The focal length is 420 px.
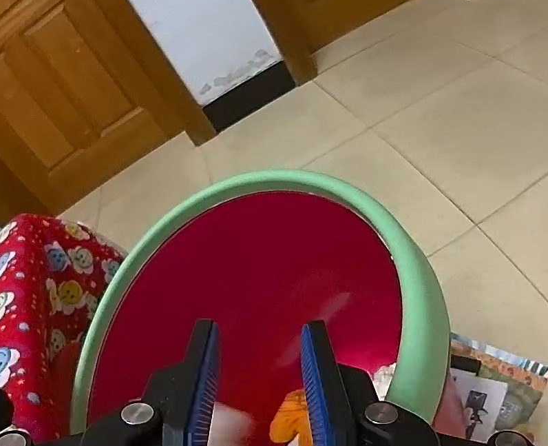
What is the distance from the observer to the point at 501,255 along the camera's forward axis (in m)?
0.728

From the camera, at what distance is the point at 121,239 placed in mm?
1388

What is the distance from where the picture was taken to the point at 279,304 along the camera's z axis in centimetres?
32.7

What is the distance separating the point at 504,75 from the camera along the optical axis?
1082 mm

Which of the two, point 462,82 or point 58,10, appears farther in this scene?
point 58,10

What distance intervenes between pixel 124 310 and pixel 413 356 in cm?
22.2

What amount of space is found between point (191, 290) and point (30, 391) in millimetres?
145

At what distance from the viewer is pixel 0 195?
1497mm

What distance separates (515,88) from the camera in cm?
102.4

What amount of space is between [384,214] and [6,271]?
1.050ft

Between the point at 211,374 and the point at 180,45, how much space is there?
1.442 metres

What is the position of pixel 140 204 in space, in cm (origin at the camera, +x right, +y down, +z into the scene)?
(-48.0, -6.7, 148.2)

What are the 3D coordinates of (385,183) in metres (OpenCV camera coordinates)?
(0.274, -0.097, 1.013)

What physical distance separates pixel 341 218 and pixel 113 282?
0.558 ft

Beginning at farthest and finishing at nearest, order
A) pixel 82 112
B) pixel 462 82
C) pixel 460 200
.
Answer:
pixel 82 112 > pixel 462 82 > pixel 460 200

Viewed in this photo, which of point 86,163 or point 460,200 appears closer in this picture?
point 460,200

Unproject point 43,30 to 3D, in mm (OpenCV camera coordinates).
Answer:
(-880, -736, 1330)

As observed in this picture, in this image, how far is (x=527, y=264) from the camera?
688 mm

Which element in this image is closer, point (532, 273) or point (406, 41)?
point (532, 273)

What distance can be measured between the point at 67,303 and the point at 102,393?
155 mm

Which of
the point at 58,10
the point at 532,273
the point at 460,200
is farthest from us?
the point at 58,10

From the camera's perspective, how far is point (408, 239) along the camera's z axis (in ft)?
0.610

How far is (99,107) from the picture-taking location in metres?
1.575
